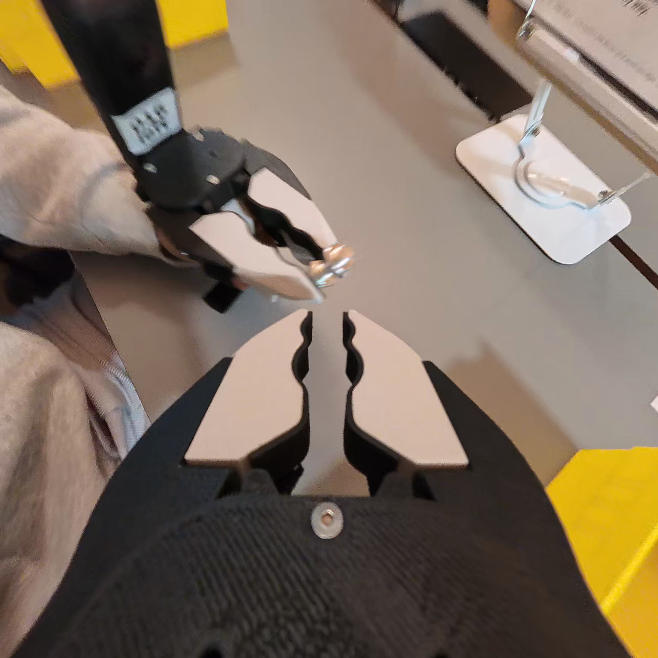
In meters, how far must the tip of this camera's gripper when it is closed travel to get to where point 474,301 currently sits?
0.248

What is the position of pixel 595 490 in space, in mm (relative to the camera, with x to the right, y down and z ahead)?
(215, 130, 222)

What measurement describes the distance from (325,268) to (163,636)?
5.95 inches

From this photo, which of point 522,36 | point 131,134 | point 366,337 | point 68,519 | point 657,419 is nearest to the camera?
point 366,337

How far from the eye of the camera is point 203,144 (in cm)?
19.1

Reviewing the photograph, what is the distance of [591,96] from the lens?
238mm

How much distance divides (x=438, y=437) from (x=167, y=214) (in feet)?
0.647

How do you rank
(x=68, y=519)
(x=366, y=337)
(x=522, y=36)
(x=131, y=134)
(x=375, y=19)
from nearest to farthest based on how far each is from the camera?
1. (x=366, y=337)
2. (x=131, y=134)
3. (x=68, y=519)
4. (x=522, y=36)
5. (x=375, y=19)

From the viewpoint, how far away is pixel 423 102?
0.418 metres

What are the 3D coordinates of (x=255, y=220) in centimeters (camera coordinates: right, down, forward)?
(-5.8, -8.5, 21.7)

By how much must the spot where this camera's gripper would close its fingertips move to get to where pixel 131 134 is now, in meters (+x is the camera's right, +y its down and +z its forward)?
(-0.118, -0.110, 0.020)

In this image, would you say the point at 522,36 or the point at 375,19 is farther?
the point at 375,19

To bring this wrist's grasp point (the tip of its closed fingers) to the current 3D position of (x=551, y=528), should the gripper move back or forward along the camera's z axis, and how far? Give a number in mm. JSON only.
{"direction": "back", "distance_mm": 92}

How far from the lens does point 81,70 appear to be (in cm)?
12.9

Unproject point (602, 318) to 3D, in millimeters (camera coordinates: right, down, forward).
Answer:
(331, -13, 334)

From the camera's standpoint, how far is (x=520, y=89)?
452 millimetres

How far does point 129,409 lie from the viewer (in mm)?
301

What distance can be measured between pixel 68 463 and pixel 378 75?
0.613 meters

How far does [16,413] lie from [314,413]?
23.2cm

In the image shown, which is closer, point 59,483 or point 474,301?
point 59,483

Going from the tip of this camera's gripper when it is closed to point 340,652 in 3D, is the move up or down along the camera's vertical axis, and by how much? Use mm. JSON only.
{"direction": "down", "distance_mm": 51}

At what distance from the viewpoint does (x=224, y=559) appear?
4.5 centimetres

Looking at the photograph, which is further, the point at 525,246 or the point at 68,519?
the point at 525,246

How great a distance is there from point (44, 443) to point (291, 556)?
29.1 cm

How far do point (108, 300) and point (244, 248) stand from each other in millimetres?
201

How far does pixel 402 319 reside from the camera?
30.8 centimetres

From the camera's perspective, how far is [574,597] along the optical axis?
4.5 cm
